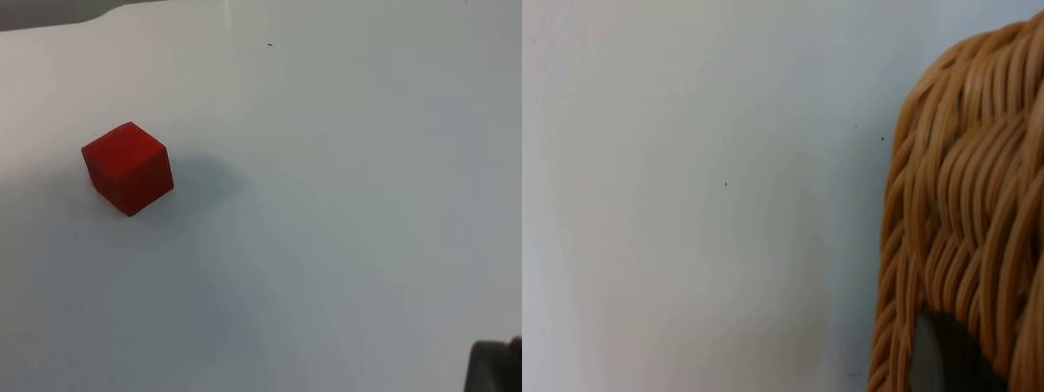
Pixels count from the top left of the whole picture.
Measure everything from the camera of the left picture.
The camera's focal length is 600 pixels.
Input: What's the camera depth reading for the spot at pixel (288, 147)?
Output: 22.3 inches
Input: What's the camera depth reading for the spot at pixel (28, 294)?
Output: 18.2 inches
Input: What's the camera depth reading for the spot at pixel (149, 13)?
Output: 28.8 inches
Input: What's the camera depth reading for the spot at pixel (353, 344)?
Output: 16.6 inches
Input: What's the camera depth reading for the red cube near (128, 167)?
Output: 19.0 inches
